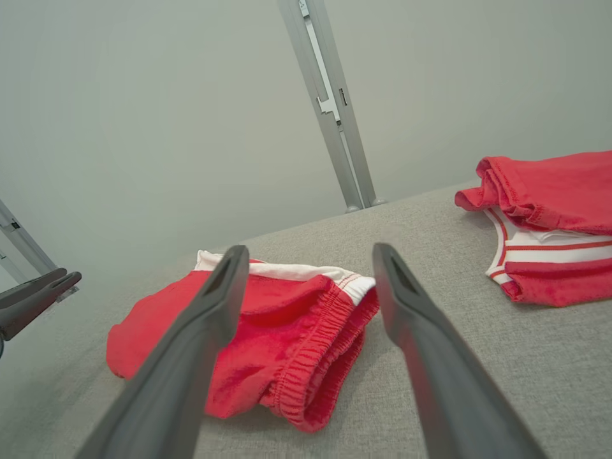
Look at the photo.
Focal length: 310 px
What's the distance from my viewpoint to the garment @ (299, 331) in inches?

That's 8.6 inches.

Next: the spot at pixel (154, 174) or the spot at pixel (388, 97), which is closer to the camera?

The spot at pixel (388, 97), it seems.

Find the depth of the spot at pixel (494, 83). (in inches)

Its depth is about 23.5 inches.

In terms of distance to the camera, which is greater: the spot at pixel (414, 357) or the spot at pixel (150, 225)?

Probably the spot at pixel (150, 225).

So how far away from us is the spot at pixel (30, 23) in this picture in inches?

That's 25.0 inches.

